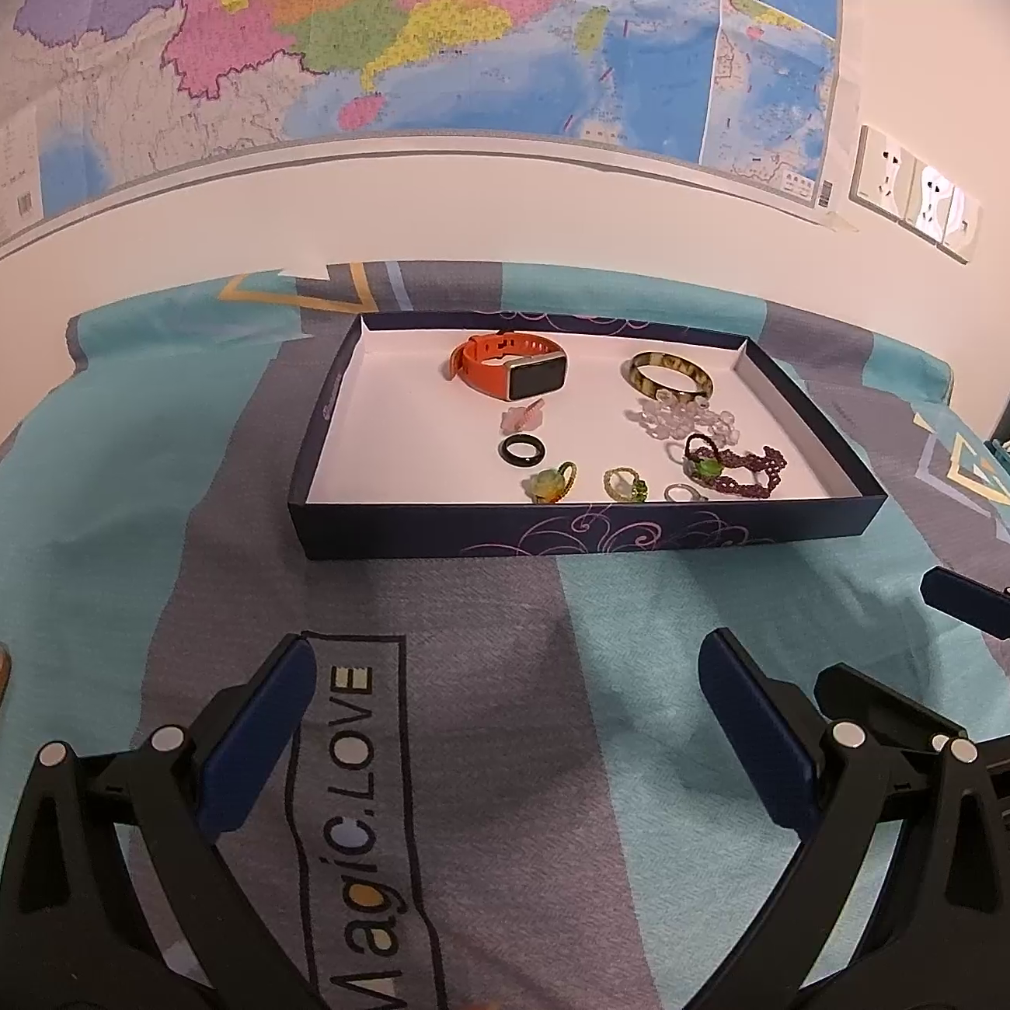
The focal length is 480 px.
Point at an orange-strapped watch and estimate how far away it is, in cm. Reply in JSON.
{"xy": [542, 370], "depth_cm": 27.3}
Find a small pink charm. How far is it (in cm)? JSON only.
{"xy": [521, 419], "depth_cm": 24.7}
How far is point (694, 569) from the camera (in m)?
0.200
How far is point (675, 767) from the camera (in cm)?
13.6
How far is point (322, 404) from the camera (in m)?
0.220
